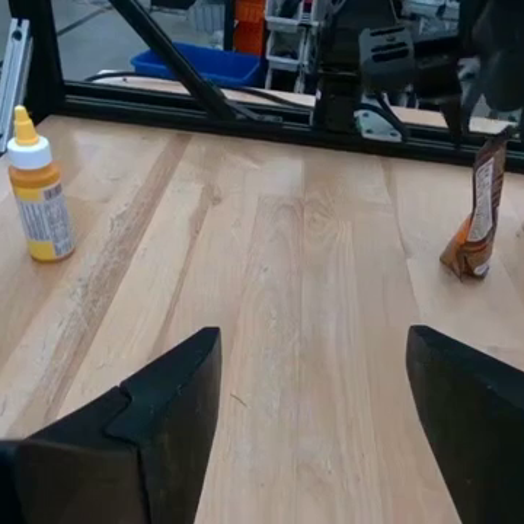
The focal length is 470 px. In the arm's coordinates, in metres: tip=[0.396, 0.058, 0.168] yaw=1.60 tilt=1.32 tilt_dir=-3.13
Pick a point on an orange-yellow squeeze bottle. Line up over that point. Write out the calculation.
Orange-yellow squeeze bottle: at (34, 169)
Going straight down, the gripper lands: below the picture
Error right in the picture ≈ -0.169 m
Error up in the picture ≈ 0.228 m
Picture right, in the arm's axes = (cos(yaw), sin(yaw)) = (cos(1.60), sin(1.60)) = (-0.029, 1.000)
Picture up, in the arm's axes = (-sin(yaw), cos(yaw)) = (-1.000, -0.029)
Move = error right × picture right + error up × picture up = -0.169 × (-0.029, 1.000) + 0.228 × (-1.000, -0.029) = (-0.223, -0.176) m
New position = tip + move = (0.396, 0.058) + (-0.223, -0.176) = (0.173, -0.118) m
Length of the move = √((-0.223)² + (-0.176)²) = 0.284 m
Lined up before the move (within 0.02 m)? 0.284 ≥ 0.02, so no
